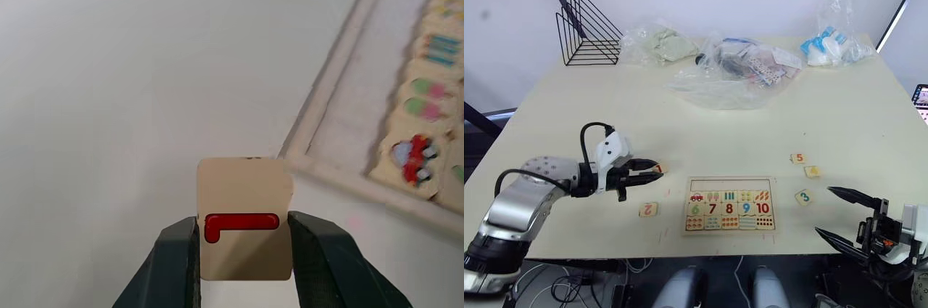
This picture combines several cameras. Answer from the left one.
the pale-wood tile @ (x=244, y=219) measured length	1.3 inches
estimated width of the pale-wood tile @ (x=244, y=219)	1.0 inches
the pale-wood tile @ (x=244, y=219) depth from viewpoint	3.9 inches
